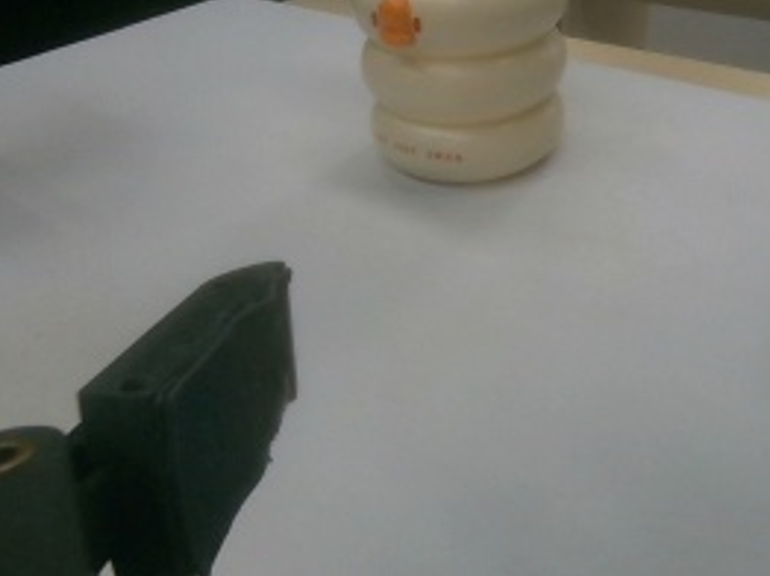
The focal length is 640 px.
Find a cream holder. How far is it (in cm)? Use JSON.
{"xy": [462, 54], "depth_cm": 28.4}
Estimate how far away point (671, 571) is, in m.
0.168
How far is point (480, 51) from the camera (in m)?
0.285
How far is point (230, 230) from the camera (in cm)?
30.2
